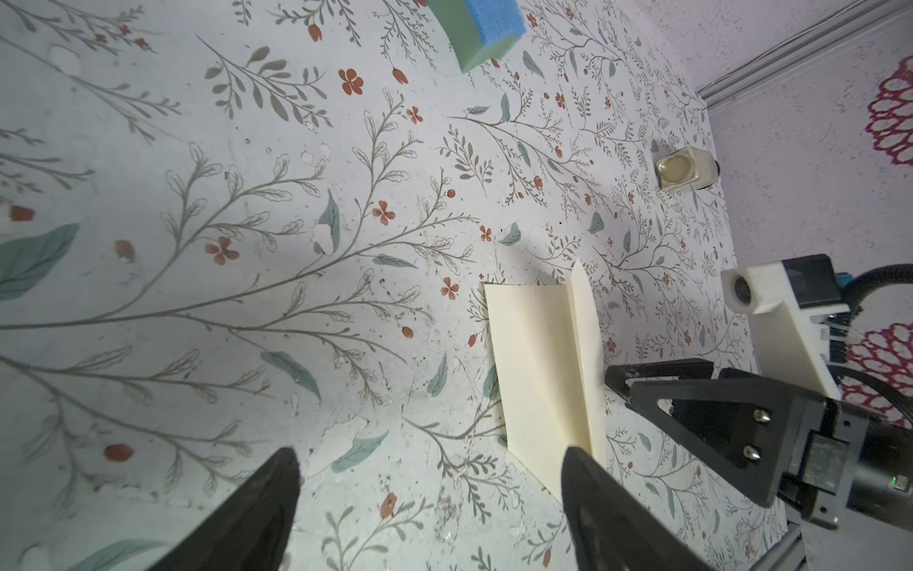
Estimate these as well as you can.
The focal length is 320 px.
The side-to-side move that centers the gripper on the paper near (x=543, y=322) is 94 mm to the right.
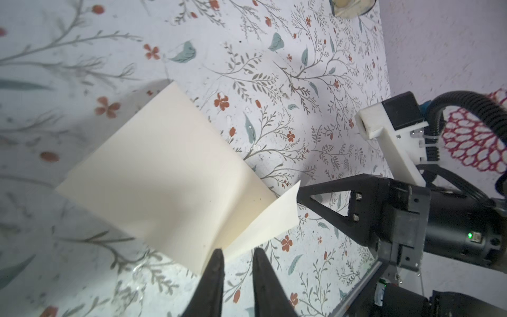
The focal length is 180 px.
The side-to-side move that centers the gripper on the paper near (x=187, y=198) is 38 mm to the left.
